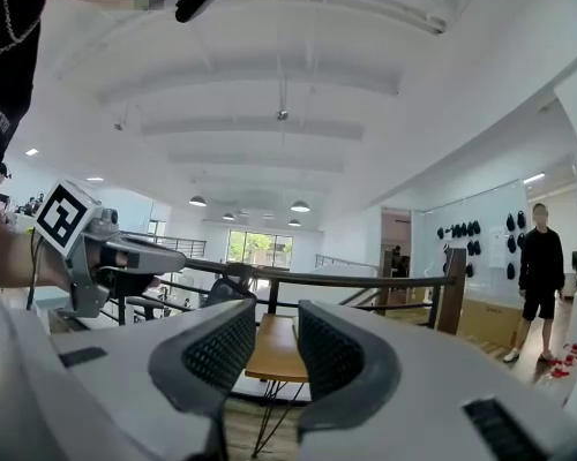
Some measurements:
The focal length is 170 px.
Operator: Who is nearer to the camera, the railing seen at (369, 284) or the surface at (162, 135)?
Robot: railing seen at (369, 284)
Operator: Which lies at a shorter distance from the camera: the surface at (170, 211) or the surface at (338, 151)?
Robot: surface at (338, 151)
Operator: What is the depth value of the surface at (352, 297)? Use m. Round it. Leave out the unit.
Robot: 2.5
Operator: What's the distance from my viewpoint to the surface at (332, 135)? Use m. Round it. Leave out the unit.
Robot: 3.3
Operator: Is it the surface at (383, 307) or the surface at (283, 131) that's farther from the camera?
Robot: surface at (283, 131)
Operator: How far is the railing seen at (369, 284) from the surface at (170, 211)? Use m. Round it. Leave out the unit.
Robot: 6.1
